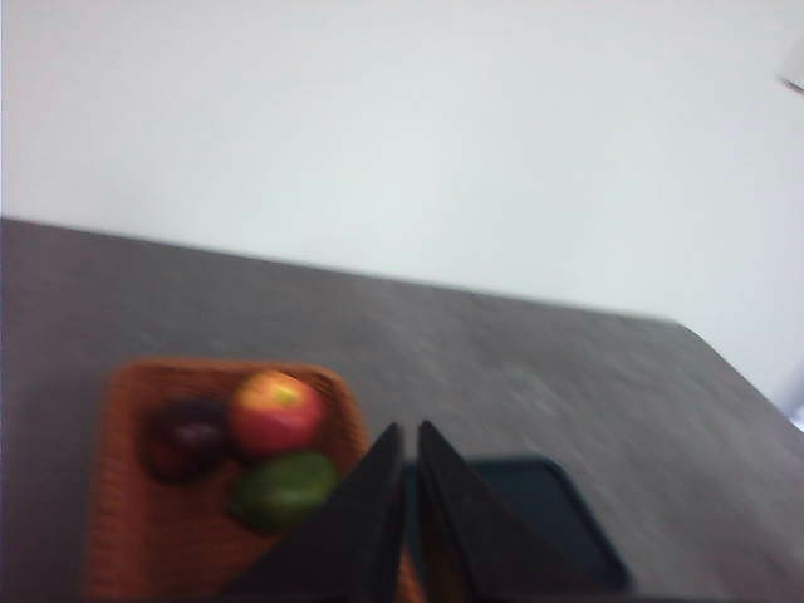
need to line up on the wicker basket at (163, 540), how much each way
6.7 inches to the left, 8.7 inches down
In this image, is the red apple at (278, 411) less than 30 inches from the tips of the fingers? Answer yes or no.
yes
How far in front of the tool tip does the wicker basket at (163, 540) sit along the gripper's axis, ignoring sideways offset?
roughly 8.2 inches
